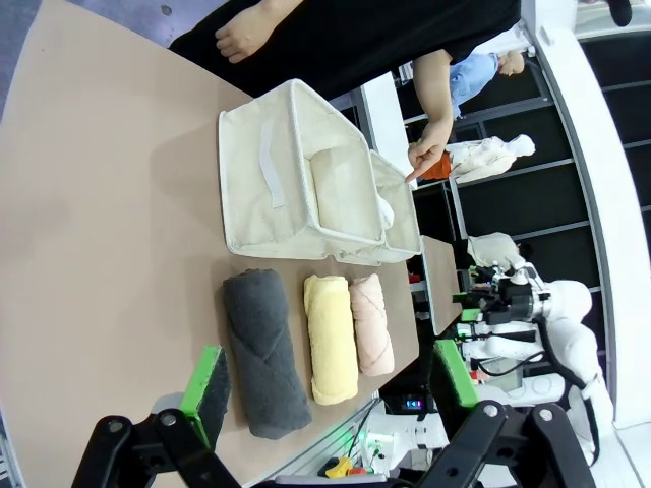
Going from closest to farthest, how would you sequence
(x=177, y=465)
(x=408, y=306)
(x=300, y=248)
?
(x=177, y=465) → (x=300, y=248) → (x=408, y=306)

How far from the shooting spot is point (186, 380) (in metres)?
0.373

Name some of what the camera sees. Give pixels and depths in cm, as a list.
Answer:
- grey towel (264, 351): 41.8 cm

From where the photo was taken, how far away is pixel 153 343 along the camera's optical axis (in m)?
0.349

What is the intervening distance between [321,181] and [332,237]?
257 millimetres

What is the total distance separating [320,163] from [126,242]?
45.0cm

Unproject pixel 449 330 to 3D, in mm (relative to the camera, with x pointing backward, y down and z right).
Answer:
(-2331, 542, 831)

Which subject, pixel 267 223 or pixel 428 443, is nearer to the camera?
pixel 267 223

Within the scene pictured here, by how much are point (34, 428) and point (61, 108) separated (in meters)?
0.300

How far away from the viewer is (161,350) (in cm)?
35.5

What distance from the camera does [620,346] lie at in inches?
120.79

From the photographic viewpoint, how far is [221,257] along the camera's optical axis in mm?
469

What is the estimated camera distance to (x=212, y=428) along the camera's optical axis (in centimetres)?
11.1

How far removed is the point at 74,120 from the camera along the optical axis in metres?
0.299

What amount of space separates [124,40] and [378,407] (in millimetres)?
1189

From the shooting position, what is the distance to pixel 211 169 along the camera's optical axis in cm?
48.1

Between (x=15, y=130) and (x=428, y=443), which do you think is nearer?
(x=15, y=130)

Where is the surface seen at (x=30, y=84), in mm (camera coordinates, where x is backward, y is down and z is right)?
(-249, -160, -286)
